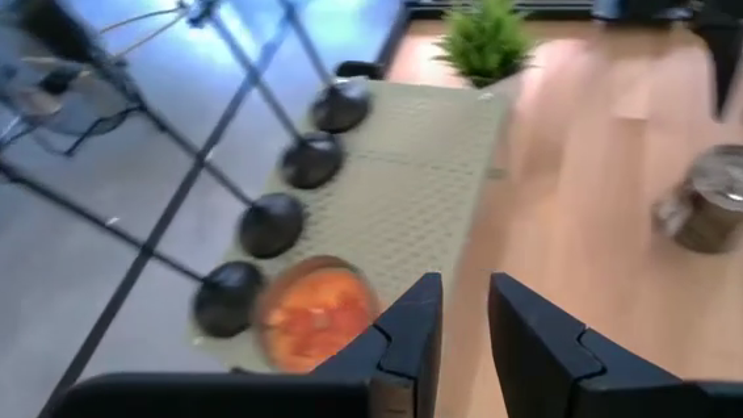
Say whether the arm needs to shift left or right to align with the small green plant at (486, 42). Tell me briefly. Confirmed: right.
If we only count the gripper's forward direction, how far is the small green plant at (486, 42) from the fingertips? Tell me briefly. 43.3 cm from the fingertips.
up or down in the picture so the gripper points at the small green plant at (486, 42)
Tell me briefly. Up in the wrist-cam view.
